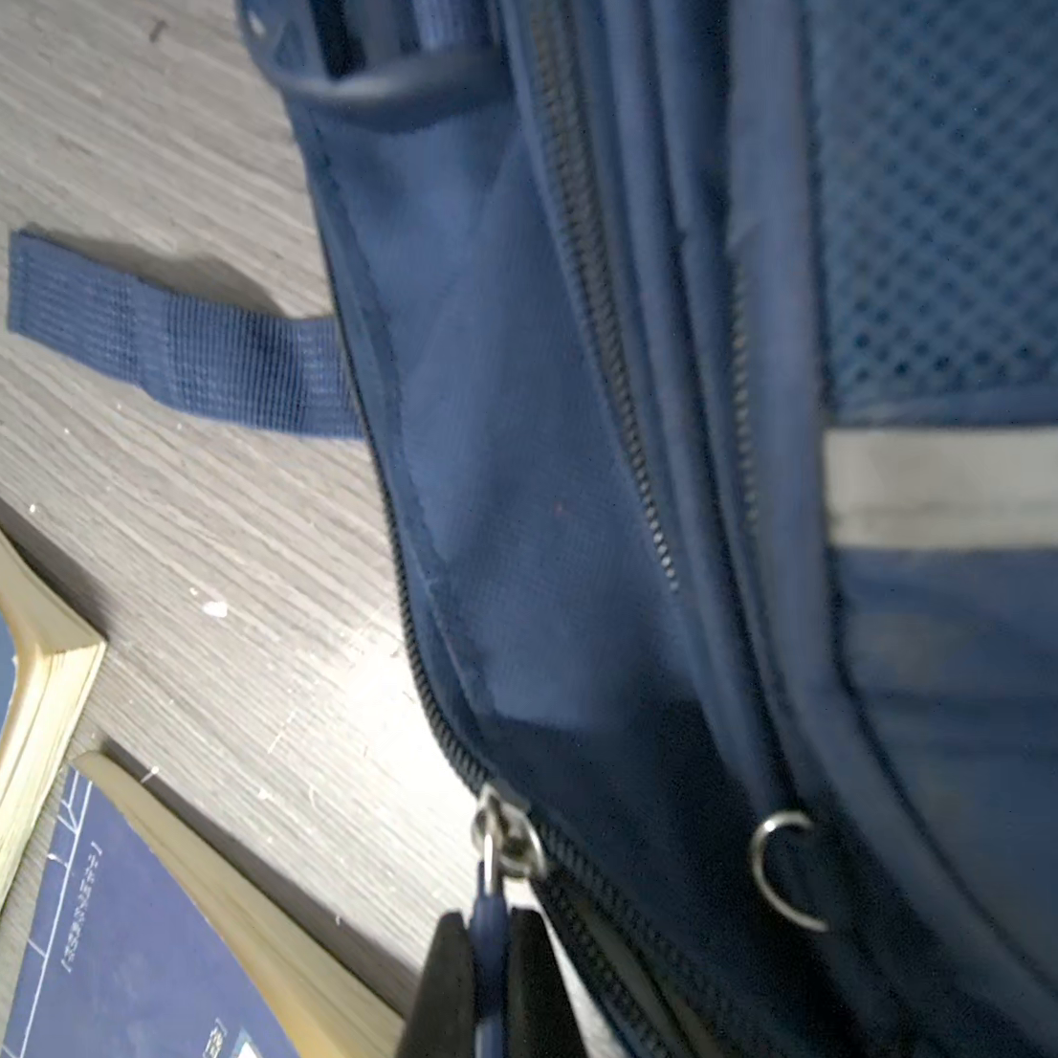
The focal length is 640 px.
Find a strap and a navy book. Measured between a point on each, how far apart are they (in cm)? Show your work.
Strap: at (234, 364), depth ~ 14.8 cm
Navy book: at (144, 1050), depth ~ 18.0 cm
Difference across the image ~ 17.4 cm
Depth difference = 18.0 - 14.8 = 3.2 cm
Straight-line distance = sqrt(difference across the image**2 + depth difference**2) = sqrt(17.4**2 + 3.2**2) = 17.7 cm
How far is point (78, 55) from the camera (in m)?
0.156
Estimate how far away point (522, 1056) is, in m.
0.066
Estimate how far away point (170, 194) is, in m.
0.151
